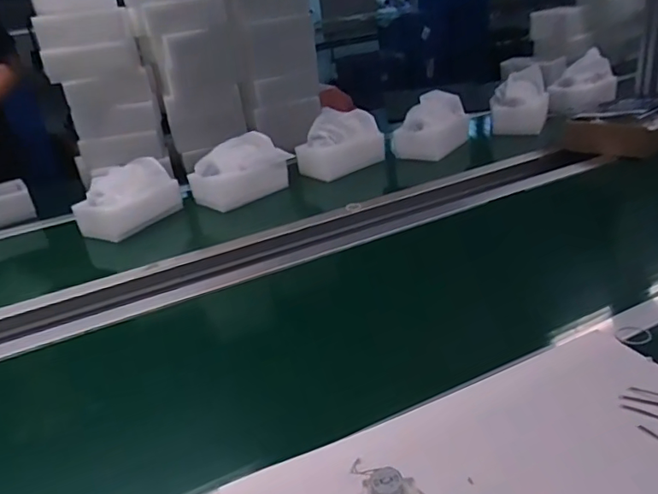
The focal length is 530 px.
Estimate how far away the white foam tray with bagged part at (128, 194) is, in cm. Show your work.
Edge pixels: (80, 232), (176, 180)
Actual span ≈ 24.7 cm
Apparent span = √((176 - 80)² + (232 - 180)²) = 109 px
Depth = focal length × actual span / apparent span = 530 × 24.7 / 109 = 120.1 cm
